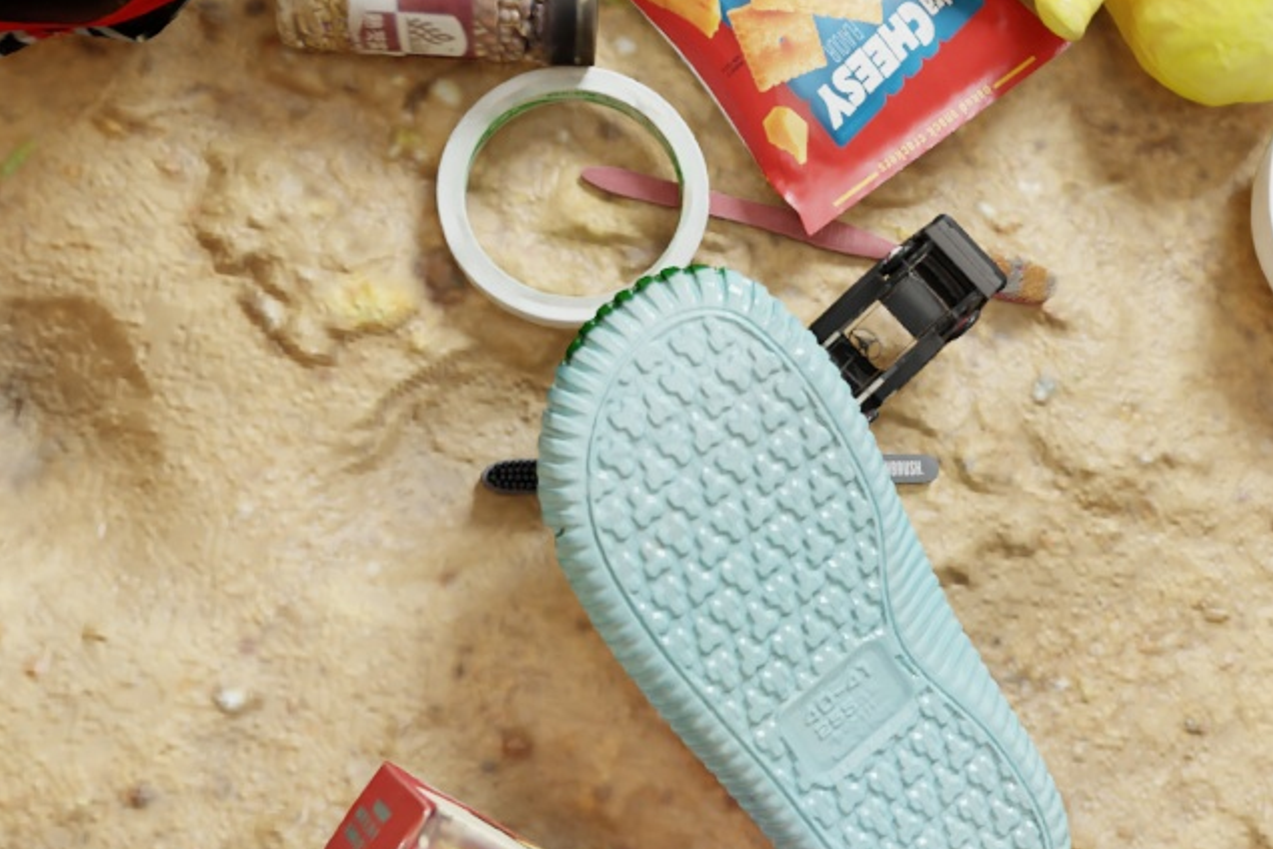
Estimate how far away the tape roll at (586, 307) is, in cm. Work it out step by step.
Opposite edges: (435, 197), (709, 197)
Actual size across the line of sight ≈ 9.8 cm
Size in pixels = 709 - 435 = 274 px
Focal length ≈ 1840 px
Depth = focal length · actual size / size in pixels = 1840 · 9.8 / 274 = 65.8 cm
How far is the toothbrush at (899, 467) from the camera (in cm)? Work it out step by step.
Opposite edges: (482, 476), (940, 470)
Actual size across the line of sight ≈ 16.4 cm
Size in pixels = √((940 - 482)² + (476 - 470)²) = 458 px
Depth = focal length · actual size / size in pixels = 1840 · 16.4 / 458 = 65.9 cm
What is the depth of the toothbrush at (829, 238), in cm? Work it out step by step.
Opposite edges: (582, 172), (1052, 290)
Actual size across the line of sight ≈ 18.0 cm
Size in pixels = √((1052 - 582)² + (290 - 172)²) = 485 px
Depth = focal length · actual size / size in pixels = 1840 · 18.0 / 485 = 68.3 cm
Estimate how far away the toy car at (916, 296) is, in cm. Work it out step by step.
Opposite edges: (840, 373), (980, 246)
Actual size across the line of sight ≈ 6.9 cm
Size in pixels = √((980 - 840)² + (373 - 246)²) = 189 px
Depth = focal length · actual size / size in pixels = 1840 · 6.9 / 189 = 67.2 cm
